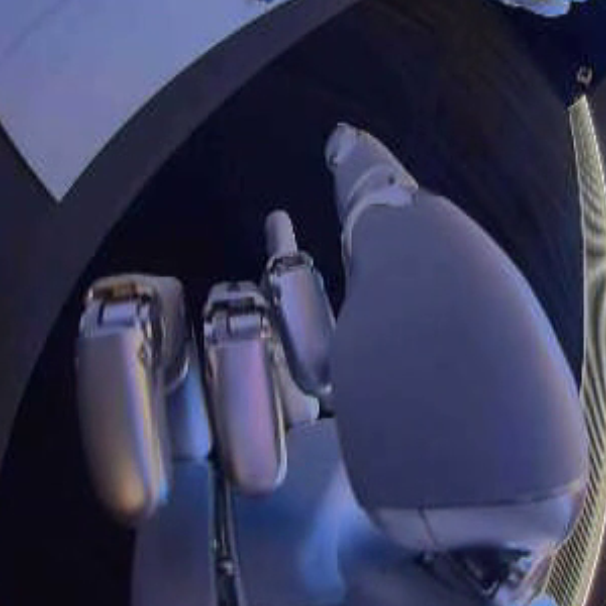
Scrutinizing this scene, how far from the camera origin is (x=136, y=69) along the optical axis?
0.16m

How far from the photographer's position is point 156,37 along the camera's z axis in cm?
15.3

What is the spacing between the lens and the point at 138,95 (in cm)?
18.0

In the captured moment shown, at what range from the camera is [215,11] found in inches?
7.12

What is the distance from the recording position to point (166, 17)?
14.6 cm

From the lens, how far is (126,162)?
8.80 inches
